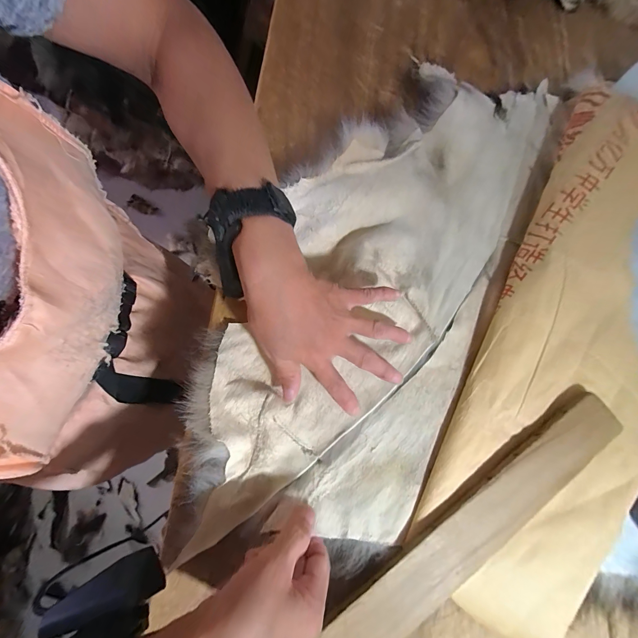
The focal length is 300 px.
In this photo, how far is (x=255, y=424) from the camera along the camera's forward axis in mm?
266

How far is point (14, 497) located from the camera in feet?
3.04

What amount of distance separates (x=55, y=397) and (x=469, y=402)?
339 millimetres

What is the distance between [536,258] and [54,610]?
1.623 feet

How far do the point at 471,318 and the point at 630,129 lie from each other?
0.30 m

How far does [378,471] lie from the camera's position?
0.911 ft

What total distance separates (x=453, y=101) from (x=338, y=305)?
0.916 ft

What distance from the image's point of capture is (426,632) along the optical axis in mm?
256

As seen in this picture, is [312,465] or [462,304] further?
[462,304]

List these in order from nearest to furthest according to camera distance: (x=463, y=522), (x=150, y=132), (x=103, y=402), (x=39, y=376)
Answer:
(x=39, y=376) < (x=463, y=522) < (x=103, y=402) < (x=150, y=132)

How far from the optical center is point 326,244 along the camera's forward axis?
32.4 centimetres

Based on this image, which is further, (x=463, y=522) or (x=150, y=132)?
(x=150, y=132)

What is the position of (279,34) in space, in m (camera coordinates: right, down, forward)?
(-0.051, -0.366, 0.392)

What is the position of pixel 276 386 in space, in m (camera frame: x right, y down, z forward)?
(-0.041, 0.065, 0.287)

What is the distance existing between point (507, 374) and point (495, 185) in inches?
8.87

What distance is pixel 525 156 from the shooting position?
0.38 metres

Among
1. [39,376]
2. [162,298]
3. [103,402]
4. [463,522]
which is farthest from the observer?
[162,298]

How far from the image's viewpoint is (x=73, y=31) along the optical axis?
193 millimetres

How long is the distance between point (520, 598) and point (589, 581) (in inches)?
2.63

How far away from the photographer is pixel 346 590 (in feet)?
0.81

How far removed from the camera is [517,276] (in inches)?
12.75

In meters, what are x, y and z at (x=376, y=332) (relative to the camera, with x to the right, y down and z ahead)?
(0.051, 0.012, 0.265)

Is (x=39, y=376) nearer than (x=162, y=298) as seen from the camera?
Yes
